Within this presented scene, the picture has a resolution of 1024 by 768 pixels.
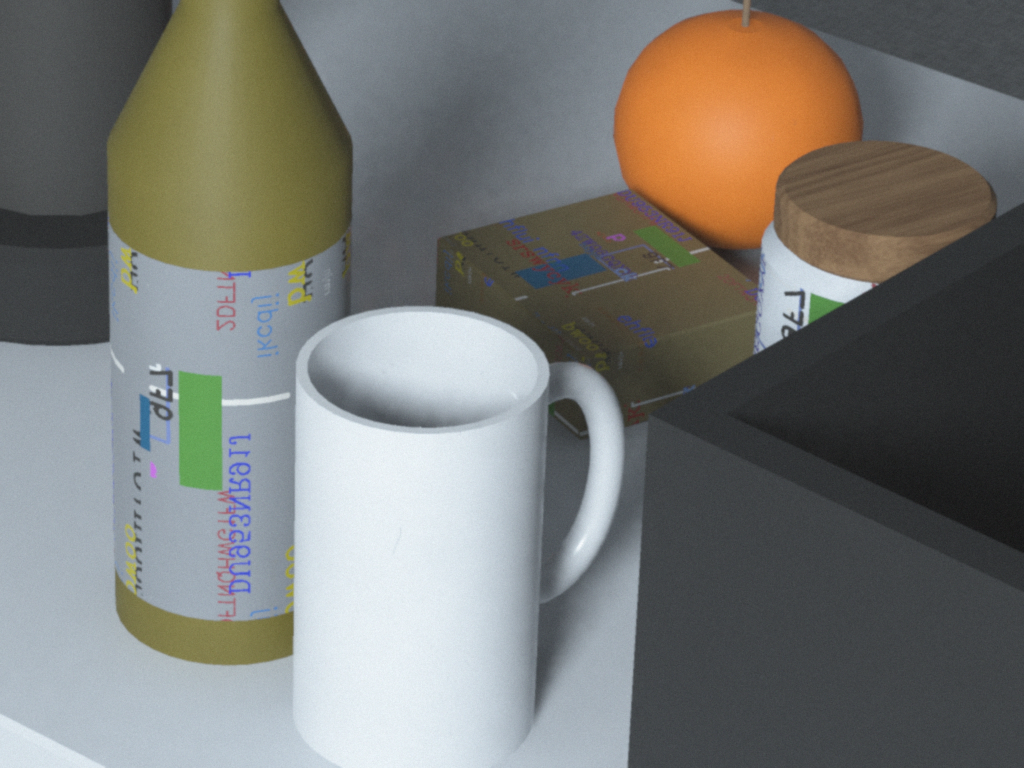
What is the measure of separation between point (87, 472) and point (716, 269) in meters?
0.211

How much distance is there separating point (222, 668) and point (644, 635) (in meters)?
0.139

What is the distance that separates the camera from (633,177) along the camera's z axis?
1325 mm

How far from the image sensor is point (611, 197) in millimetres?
1311

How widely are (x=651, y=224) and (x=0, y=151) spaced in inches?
8.21

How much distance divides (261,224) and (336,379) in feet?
0.163

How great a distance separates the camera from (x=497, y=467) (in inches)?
40.92

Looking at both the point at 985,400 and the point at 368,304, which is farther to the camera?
the point at 368,304

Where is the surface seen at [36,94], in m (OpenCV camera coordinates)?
(-0.148, -0.090, 1.255)

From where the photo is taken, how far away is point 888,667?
991 millimetres

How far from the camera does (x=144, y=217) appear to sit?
1063 millimetres

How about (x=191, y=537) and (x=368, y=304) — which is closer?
(x=191, y=537)

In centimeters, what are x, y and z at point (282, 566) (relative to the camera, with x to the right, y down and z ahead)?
(-6.3, 5.0, 111.4)

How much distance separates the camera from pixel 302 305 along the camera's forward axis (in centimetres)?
107.6

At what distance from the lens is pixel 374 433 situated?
3.375ft

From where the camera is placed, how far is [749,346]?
125.4 cm

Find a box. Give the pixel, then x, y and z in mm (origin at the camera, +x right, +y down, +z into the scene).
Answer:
[606,297], at (29, -27, 1253)

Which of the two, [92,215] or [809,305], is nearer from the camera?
[809,305]
